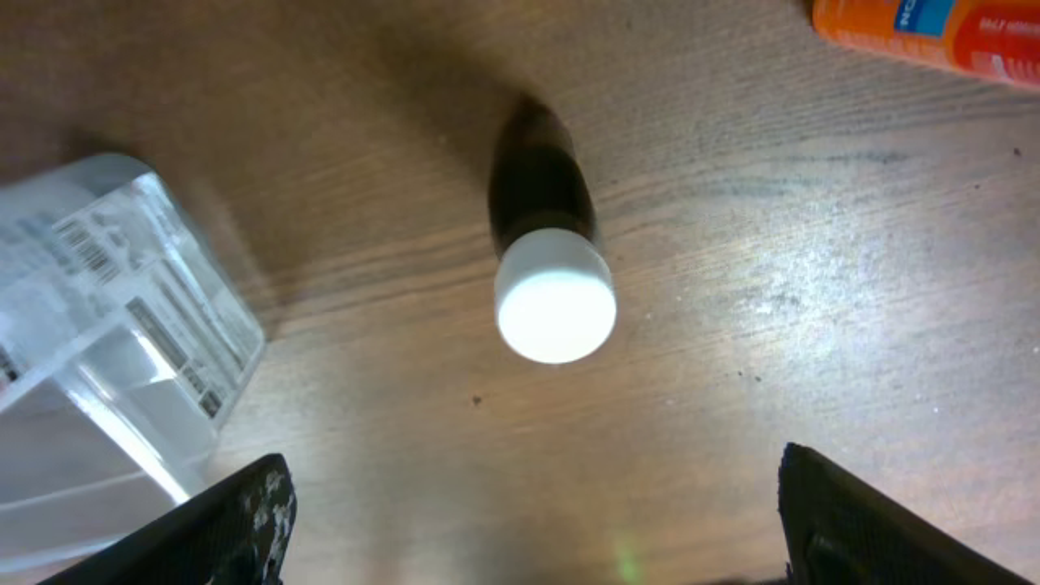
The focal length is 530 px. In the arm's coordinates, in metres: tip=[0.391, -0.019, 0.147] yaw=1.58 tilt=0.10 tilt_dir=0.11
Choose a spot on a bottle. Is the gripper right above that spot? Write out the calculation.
Bottle: pixel (554, 286)
Where the gripper would land: (514, 342)
Gap right in the image ≈ 0.010 m
Gap up in the image ≈ 0.016 m
Image right, in the arm's axes = (cos(yaw), sin(yaw)) = (cos(1.58), sin(1.58)) = (-0.009, 1.000)
Image up, in the arm's axes = (-sin(yaw), cos(yaw)) = (-1.000, -0.009)
Move = gap right × image right + gap up × image up = 0.010 × (-0.009, 1.000) + 0.016 × (-1.000, -0.009) = (-0.016, 0.010) m
Goal = tip + move = (0.391, -0.019) + (-0.016, 0.010) = (0.375, -0.009) m
Distance to move = √((-0.016)² + 0.010²) = 0.019 m
Lined up (within 0.02 m)? 0.019 < 0.02, so yes
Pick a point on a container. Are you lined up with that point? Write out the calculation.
Container: pixel (132, 335)
Where the gripper would land: (514, 342)
Gap right in the image ≈ -0.130 m
Gap up in the image ≈ -0.026 m
Image right, in the arm's axes = (cos(yaw), sin(yaw)) = (cos(1.58), sin(1.58)) = (-0.009, 1.000)
Image up, in the arm's axes = (-sin(yaw), cos(yaw)) = (-1.000, -0.009)
Move = gap right × image right + gap up × image up = -0.130 × (-0.009, 1.000) + (-0.026) × (-1.000, -0.009) = (0.027, -0.130) m
Goal = tip + move = (0.391, -0.019) + (0.027, -0.130) = (0.418, -0.149) m
Distance to move = √(0.027² + (-0.130)²) = 0.133 m
Lined up (within 0.02 m)? 0.133 ≥ 0.02, so no
